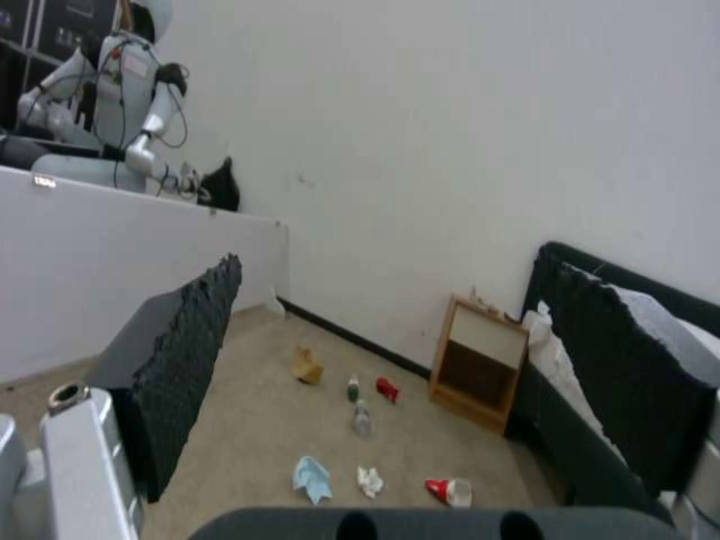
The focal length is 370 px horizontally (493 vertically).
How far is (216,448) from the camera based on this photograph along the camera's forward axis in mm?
1002

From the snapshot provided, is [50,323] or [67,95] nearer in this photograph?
[50,323]

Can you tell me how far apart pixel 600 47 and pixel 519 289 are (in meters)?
1.077

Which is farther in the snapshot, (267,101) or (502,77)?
(267,101)

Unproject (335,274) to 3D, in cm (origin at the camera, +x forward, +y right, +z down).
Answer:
(231.0, -15.6, 1.7)

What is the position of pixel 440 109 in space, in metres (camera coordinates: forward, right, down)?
(2.160, 0.476, -0.715)

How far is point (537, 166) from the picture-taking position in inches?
81.24

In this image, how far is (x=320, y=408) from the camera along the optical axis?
1.416m

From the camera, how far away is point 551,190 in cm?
205.3

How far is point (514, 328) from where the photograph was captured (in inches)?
72.57

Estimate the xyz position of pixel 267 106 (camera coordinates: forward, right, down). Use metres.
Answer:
(2.376, -0.607, -0.802)

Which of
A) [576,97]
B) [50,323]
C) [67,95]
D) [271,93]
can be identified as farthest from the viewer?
[271,93]

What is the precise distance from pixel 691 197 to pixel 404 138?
1.542 metres

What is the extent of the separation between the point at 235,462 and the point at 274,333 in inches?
38.17

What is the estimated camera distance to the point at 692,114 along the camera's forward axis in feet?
6.231

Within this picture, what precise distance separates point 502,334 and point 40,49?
403.1 centimetres

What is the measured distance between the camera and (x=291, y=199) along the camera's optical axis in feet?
7.734

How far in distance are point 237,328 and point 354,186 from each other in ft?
3.163

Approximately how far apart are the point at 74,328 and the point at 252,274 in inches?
40.05

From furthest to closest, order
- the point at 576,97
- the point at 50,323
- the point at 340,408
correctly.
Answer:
the point at 576,97, the point at 340,408, the point at 50,323

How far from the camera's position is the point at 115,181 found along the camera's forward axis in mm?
1508

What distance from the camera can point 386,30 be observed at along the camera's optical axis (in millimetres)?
2211

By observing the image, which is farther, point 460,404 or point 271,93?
point 271,93
